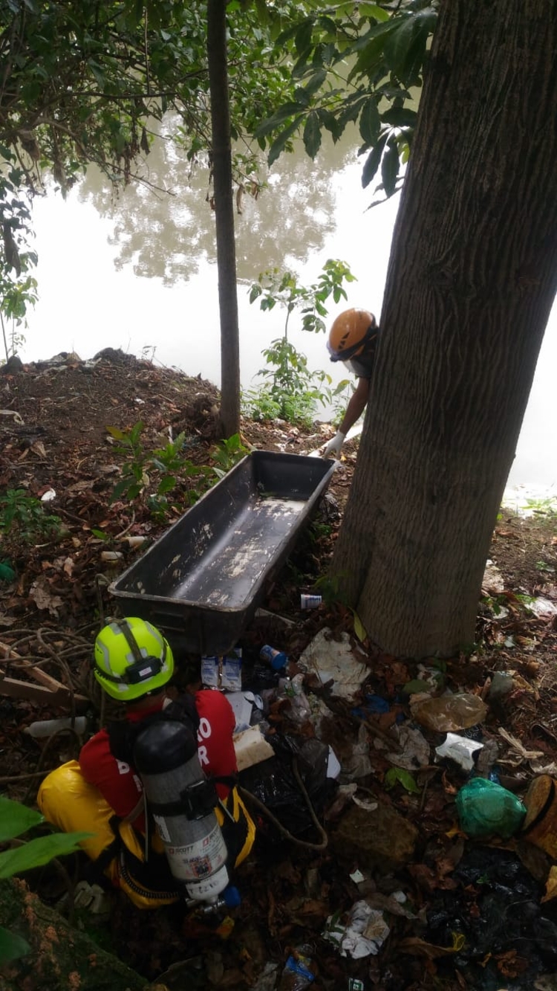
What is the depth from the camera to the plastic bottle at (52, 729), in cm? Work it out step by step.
Edges: (24, 730), (87, 723)
Physical size across the view ≈ 30.4 cm
Apparent size = √((87 − 24)² + (730 − 723)²) = 63 px
Focal length ≈ 600 px
Depth = focal length × physical size / apparent size = 600 × 30.4 / 63 = 289.5 cm
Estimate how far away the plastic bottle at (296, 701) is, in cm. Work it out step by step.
Edges: (293, 676), (304, 722)
Physical size across the view ≈ 24.2 cm
Apparent size = √((304 − 293)² + (722 − 676)²) = 47 px
Depth = focal length × physical size / apparent size = 600 × 24.2 / 47 = 308.9 cm
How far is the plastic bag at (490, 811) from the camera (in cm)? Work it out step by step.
Edges: (456, 809), (525, 809)
Physical size across the view ≈ 29.3 cm
Apparent size = 525 − 456 = 69 px
Depth = focal length × physical size / apparent size = 600 × 29.3 / 69 = 254.8 cm
